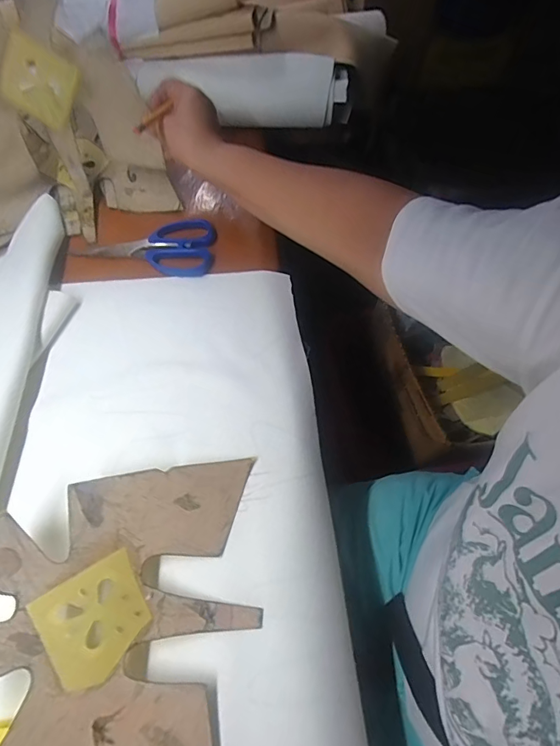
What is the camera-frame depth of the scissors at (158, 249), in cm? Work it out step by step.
Opposite edges: (71, 254), (212, 247)
Physical size across the view ≈ 16.9 cm
Size in pixels = sqrt((212 - 71)^2 + (254 - 247)^2) = 141 px
Focal length ≈ 420 px
Distance = focal length * physical size / size in pixels = 420 * 16.9 / 141 = 50.3 cm
